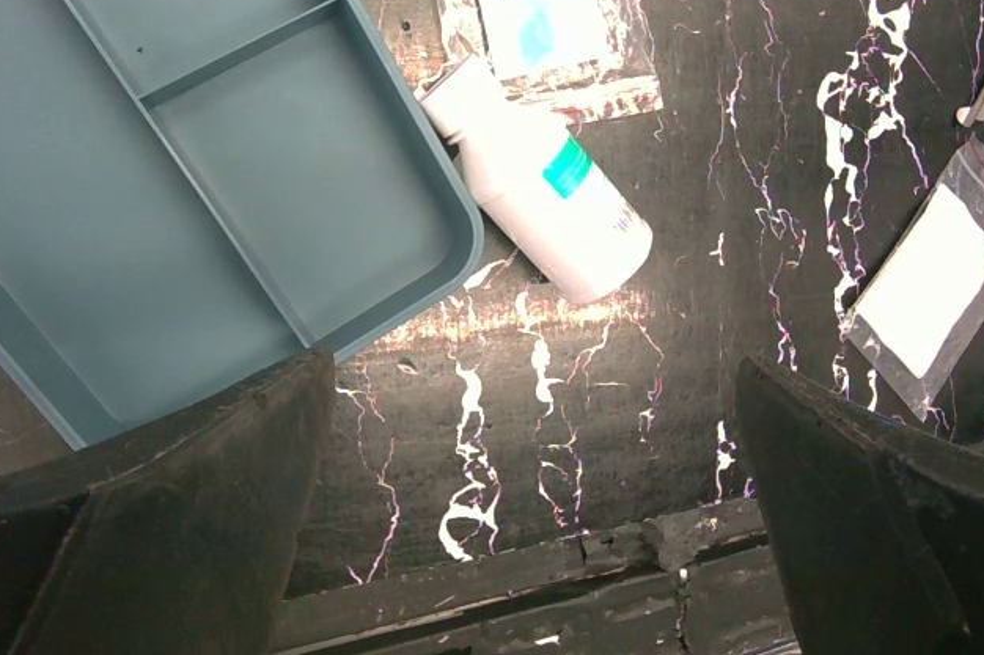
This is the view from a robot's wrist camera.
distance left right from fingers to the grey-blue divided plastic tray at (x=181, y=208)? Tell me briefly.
5.0 inches to the left or so.

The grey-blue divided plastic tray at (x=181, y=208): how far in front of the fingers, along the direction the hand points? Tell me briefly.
3.7 inches from the fingertips.

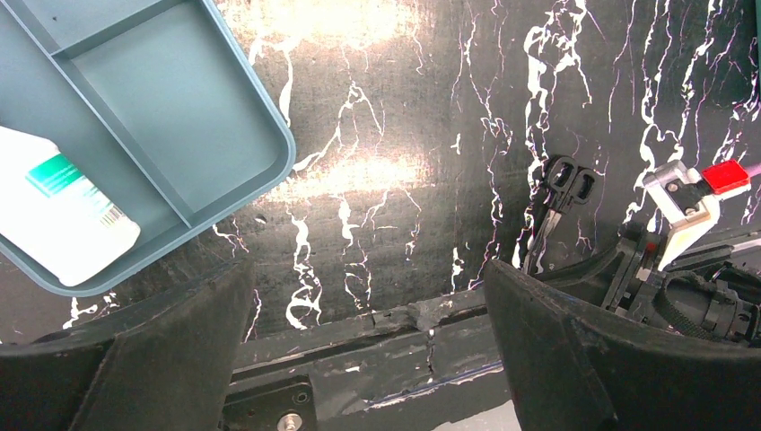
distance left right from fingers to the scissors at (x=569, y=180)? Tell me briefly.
6.7 inches to the right or so.

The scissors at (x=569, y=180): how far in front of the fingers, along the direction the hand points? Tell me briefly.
6.1 inches from the fingertips.

